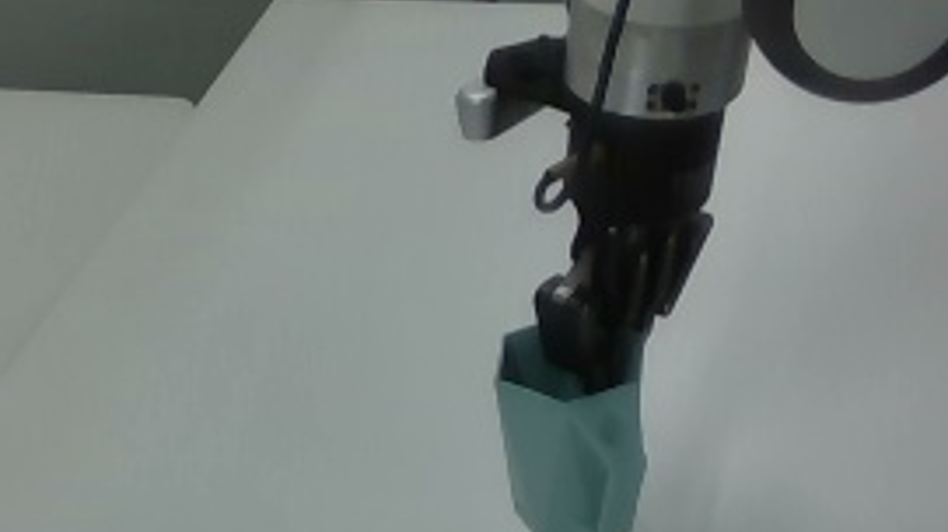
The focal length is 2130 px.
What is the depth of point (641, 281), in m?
1.105
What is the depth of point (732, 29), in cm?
99.9
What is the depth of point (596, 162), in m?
1.056
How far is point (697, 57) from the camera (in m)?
1.000
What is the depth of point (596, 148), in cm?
105.3
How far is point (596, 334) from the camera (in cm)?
110.5
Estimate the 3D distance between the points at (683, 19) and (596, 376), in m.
0.224
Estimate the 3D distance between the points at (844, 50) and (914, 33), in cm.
2.8
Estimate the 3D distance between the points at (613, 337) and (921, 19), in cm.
28.5
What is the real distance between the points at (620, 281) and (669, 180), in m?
0.070
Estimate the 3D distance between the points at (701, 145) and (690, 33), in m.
0.069
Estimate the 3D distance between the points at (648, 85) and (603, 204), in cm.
7.3
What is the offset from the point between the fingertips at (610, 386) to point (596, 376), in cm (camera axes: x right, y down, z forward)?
-1.1, -0.4, -1.7
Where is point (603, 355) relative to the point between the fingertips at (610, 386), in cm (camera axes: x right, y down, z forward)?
-1.0, -1.4, -3.1
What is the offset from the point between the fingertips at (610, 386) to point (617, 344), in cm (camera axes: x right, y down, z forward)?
-0.4, -1.9, -3.9
